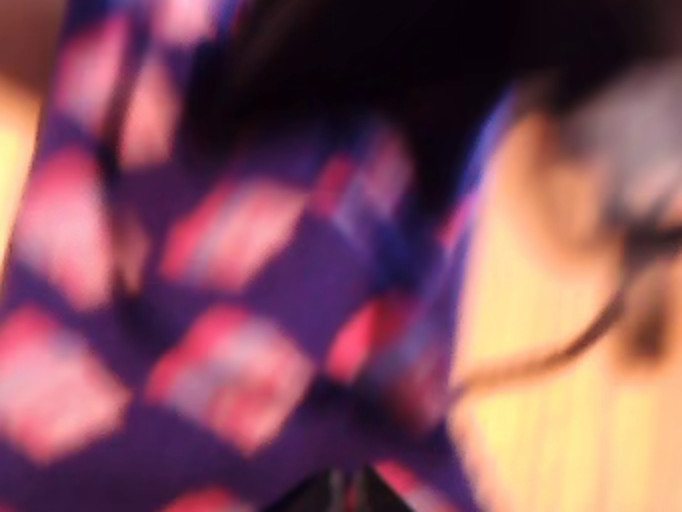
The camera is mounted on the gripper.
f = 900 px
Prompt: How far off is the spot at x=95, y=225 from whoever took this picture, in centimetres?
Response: 15.3cm.

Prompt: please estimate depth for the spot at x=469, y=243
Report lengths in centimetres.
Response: 18.7cm.

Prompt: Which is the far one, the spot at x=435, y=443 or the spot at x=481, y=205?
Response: The spot at x=481, y=205.

